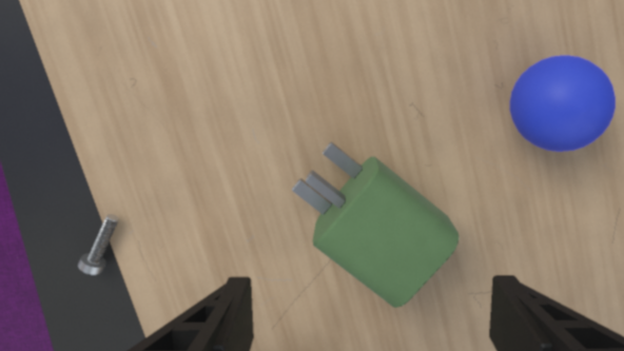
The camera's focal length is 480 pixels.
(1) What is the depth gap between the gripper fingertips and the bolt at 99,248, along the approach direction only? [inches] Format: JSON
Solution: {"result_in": 3.5}
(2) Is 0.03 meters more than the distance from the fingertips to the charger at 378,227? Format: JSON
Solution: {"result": false}
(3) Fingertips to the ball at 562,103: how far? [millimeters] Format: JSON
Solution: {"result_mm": 107}
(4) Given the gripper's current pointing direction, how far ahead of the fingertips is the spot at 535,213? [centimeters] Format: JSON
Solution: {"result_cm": 9.3}
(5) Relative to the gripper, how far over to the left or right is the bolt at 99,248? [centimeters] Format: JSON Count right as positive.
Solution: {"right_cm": -12.3}
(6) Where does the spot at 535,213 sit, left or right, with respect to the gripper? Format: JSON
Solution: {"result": "right"}
